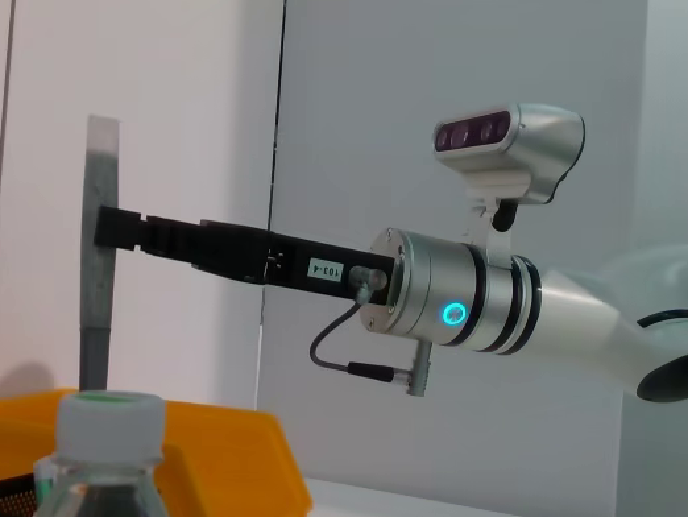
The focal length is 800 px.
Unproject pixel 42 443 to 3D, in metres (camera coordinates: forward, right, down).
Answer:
(0.485, -0.181, 0.112)

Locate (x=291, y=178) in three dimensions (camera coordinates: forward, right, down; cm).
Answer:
(95.9, -6.2, -9.5)

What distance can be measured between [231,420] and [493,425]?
0.373 metres

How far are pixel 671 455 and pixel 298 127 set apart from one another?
1952mm

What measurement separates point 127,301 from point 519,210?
423 mm

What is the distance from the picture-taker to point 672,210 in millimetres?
2465

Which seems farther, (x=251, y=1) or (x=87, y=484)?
(x=251, y=1)

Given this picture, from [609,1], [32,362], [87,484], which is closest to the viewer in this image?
[87,484]

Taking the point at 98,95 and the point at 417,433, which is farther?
the point at 417,433

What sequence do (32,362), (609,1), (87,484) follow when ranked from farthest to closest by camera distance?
(609,1), (32,362), (87,484)

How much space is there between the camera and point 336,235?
93.7 centimetres

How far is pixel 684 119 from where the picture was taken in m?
2.465

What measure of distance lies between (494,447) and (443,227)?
0.808 feet

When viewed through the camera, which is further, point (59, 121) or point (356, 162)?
point (356, 162)

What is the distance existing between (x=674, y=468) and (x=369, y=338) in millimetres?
1869

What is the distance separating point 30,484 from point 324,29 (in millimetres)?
680

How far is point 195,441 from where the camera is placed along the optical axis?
59.6 cm

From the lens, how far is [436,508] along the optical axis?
2.740ft

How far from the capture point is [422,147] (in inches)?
35.78

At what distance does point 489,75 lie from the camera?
890mm

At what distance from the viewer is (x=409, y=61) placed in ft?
3.020

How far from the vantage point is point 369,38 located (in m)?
0.938

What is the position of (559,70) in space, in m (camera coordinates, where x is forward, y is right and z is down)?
(0.869, 0.230, -0.201)
